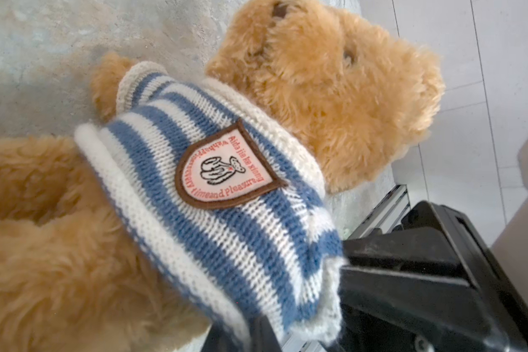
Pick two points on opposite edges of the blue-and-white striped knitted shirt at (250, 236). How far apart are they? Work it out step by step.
Actual span ≈ 15.7 cm
Edges: (132, 67), (324, 342)
Span in the image = √((324 − 132)² + (342 − 67)²) = 335 px
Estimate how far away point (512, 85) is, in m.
0.516
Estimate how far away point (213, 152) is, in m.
0.105
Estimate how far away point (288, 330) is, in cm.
9.7
